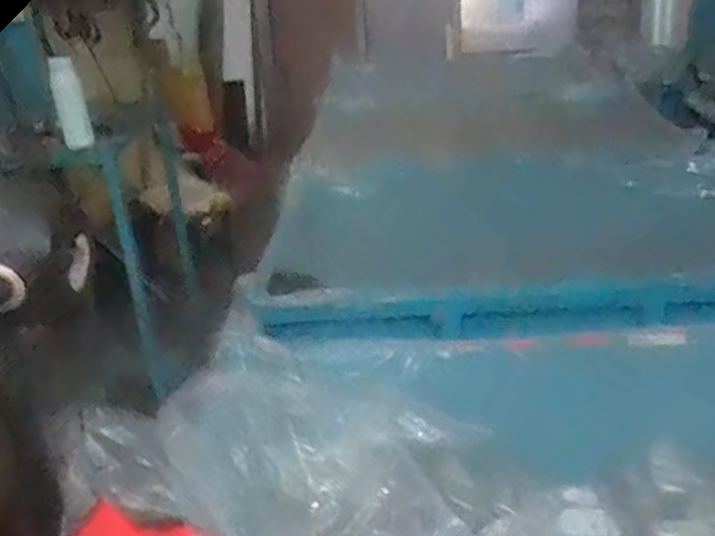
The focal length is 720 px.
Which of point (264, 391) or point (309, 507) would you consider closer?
point (309, 507)

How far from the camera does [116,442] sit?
0.934 m

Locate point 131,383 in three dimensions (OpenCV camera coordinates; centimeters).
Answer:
(-63.8, 32.5, 203.1)

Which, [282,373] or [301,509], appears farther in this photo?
[282,373]

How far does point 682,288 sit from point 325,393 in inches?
26.94

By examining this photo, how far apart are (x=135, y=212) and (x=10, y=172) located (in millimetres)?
727

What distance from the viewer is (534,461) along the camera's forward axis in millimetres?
1578

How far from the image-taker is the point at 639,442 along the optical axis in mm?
1476

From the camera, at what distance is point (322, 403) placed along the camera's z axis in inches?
43.68

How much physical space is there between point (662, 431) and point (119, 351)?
1401 millimetres

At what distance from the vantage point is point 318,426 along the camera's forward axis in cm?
108.6

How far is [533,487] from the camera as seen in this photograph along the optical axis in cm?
114.7

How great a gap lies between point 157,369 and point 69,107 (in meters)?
0.751

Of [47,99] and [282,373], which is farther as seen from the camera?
[47,99]

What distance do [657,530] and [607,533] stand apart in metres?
0.076

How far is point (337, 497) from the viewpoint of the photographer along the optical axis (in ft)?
3.332

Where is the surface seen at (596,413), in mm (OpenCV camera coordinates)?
(495, 302, 1485)

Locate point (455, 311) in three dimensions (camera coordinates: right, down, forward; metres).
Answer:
(0.196, 0.086, 1.433)

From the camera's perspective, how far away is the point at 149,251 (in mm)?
2482

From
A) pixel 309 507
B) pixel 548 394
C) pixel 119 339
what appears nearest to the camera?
pixel 309 507

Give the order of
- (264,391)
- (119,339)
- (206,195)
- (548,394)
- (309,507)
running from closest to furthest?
1. (309,507)
2. (264,391)
3. (548,394)
4. (119,339)
5. (206,195)

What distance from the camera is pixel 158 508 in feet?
2.872

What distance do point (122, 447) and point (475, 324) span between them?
748mm
